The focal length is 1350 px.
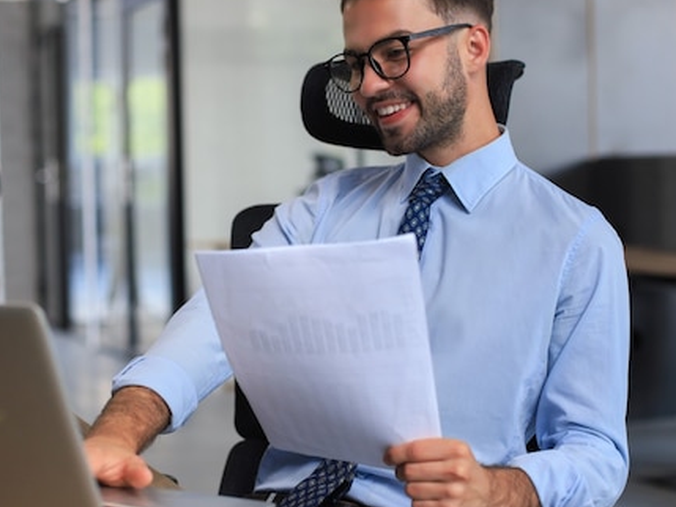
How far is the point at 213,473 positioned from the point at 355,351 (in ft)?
11.2

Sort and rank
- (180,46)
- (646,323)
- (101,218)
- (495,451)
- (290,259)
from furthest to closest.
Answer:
(101,218) > (180,46) > (646,323) > (495,451) > (290,259)

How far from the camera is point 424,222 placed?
1.79 meters

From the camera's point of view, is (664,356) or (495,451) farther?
(664,356)

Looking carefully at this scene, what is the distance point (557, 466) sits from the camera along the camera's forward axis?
4.93ft

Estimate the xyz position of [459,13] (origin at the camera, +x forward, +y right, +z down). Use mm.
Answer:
(1772, 159, -314)

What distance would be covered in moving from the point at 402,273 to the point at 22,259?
9648 mm

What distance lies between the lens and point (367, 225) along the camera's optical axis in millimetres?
1885

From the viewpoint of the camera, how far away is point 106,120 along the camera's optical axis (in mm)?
8675

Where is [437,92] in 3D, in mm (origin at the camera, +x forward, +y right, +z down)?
(1760, 129, -210)

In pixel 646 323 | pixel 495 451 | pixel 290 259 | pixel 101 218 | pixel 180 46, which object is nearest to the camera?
pixel 290 259

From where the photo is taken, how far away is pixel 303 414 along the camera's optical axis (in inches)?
54.2

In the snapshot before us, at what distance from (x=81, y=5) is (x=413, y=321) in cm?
838

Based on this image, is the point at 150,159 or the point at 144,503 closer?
the point at 144,503

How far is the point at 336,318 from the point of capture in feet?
4.03

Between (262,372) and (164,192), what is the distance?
19.9ft

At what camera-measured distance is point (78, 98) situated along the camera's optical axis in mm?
9433

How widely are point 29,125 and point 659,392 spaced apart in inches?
247

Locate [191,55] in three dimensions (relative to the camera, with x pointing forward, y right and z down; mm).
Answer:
(6867, -747, -1008)

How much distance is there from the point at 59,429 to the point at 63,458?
3 cm

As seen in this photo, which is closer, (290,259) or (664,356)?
(290,259)

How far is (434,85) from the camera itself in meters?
1.75

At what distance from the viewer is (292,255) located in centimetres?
121
